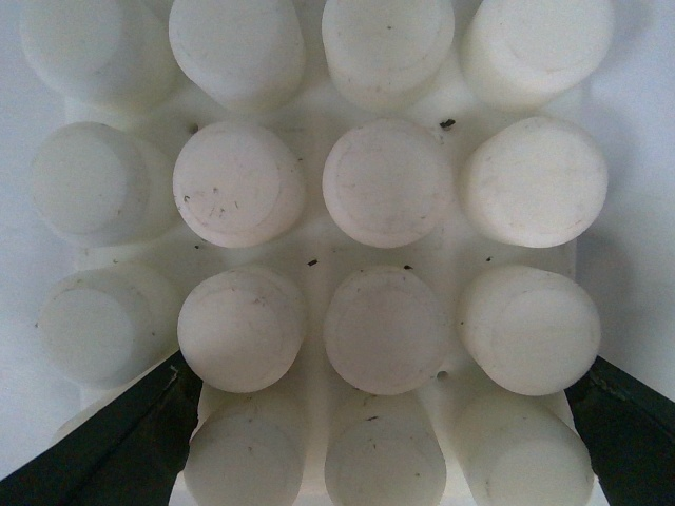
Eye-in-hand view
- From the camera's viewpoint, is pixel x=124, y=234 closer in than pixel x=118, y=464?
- no
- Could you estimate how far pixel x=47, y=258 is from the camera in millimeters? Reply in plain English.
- It's about 114 millimetres away.
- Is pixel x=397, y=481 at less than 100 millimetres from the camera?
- yes
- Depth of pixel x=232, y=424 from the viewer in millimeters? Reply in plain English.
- It's roughly 87 millimetres from the lens.
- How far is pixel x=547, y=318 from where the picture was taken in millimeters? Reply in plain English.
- I'd say 80 millimetres.
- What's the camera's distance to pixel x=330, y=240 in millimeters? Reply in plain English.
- Looks like 99 millimetres.
